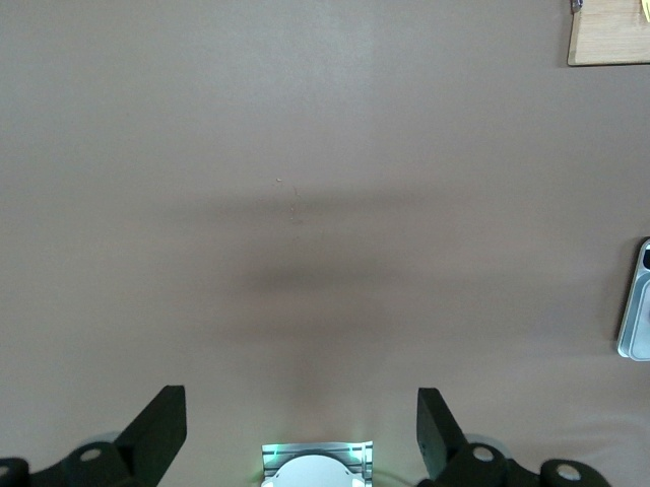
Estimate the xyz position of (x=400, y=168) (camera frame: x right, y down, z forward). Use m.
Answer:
(0.098, -0.107, 0.534)

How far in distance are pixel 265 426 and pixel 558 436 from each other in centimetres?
52.3

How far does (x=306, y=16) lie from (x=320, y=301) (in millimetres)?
381

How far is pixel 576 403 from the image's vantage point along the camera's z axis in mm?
678

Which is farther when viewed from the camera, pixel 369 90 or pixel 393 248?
pixel 393 248

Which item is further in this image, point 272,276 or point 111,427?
point 111,427

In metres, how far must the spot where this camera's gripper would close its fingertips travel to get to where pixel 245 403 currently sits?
0.544

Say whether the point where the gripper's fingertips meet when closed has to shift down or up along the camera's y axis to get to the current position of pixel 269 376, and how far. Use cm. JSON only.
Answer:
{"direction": "down", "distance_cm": 14.7}

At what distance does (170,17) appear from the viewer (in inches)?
18.26

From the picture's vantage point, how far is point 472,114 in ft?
1.680

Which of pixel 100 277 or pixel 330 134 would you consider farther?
pixel 100 277

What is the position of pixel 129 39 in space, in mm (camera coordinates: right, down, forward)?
(-240, -252, 470)

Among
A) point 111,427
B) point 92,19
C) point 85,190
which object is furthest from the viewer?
point 111,427

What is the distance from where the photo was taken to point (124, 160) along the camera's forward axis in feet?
1.698

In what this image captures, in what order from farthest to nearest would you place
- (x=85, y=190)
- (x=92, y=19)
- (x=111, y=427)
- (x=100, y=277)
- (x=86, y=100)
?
(x=111, y=427)
(x=100, y=277)
(x=85, y=190)
(x=86, y=100)
(x=92, y=19)

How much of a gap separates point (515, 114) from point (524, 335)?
34.3cm

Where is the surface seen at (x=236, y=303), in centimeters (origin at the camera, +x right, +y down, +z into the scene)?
(-13.8, 8.4, 59.2)

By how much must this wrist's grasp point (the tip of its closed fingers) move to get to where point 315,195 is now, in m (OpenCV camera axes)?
(-0.007, -0.134, 0.377)

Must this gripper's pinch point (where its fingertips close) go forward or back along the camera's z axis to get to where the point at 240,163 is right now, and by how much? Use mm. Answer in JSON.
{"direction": "forward", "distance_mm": 360}

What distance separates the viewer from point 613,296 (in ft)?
2.001

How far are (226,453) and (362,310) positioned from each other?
1.190 feet

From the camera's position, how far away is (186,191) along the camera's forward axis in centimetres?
53.3

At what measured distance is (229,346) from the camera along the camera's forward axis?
0.616 metres

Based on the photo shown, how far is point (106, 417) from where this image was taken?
0.657 metres

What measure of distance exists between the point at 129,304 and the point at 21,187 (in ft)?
0.696

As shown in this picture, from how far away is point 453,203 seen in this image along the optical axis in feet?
1.811

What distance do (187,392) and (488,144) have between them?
59.4 centimetres
